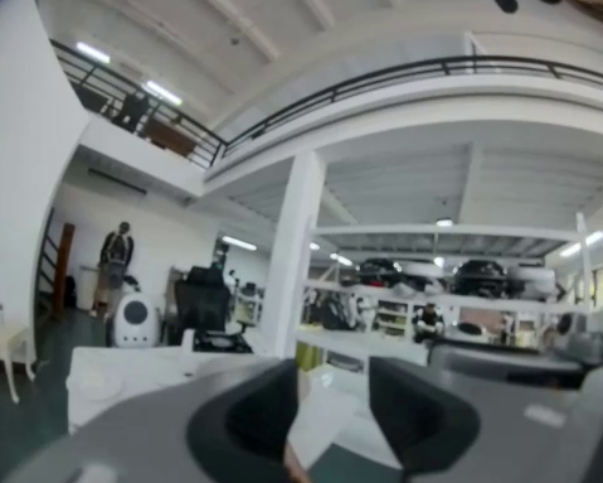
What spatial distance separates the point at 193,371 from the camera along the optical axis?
475mm

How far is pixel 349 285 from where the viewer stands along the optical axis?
1.152 m

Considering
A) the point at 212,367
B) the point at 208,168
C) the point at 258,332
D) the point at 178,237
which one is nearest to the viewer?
the point at 212,367

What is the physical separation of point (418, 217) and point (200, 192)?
3787 millimetres

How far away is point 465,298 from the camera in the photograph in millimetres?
737

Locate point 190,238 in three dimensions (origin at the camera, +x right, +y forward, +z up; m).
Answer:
(-2.536, 4.145, 0.096)

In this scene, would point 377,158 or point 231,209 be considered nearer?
point 377,158

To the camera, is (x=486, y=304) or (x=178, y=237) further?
(x=178, y=237)

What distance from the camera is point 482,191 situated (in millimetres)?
1640

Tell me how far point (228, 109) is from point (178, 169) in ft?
8.789

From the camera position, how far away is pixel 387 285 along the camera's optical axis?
1.058 meters

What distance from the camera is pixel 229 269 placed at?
19.547 feet

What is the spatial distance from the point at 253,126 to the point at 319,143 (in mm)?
2106

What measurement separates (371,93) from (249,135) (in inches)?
97.63

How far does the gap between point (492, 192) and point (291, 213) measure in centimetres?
236.8

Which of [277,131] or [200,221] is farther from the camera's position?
[200,221]

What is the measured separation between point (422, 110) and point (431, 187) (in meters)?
1.200

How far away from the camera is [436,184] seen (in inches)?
76.98

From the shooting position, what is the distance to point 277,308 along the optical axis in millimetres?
1366

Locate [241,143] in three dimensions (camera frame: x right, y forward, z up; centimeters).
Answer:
(-115.0, 337.8, 183.2)

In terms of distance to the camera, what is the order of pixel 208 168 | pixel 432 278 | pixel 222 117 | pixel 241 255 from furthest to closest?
pixel 241 255, pixel 222 117, pixel 208 168, pixel 432 278

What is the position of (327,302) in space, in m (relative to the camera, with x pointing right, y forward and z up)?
(0.243, 1.709, -0.571)

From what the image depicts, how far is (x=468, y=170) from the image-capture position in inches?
52.52
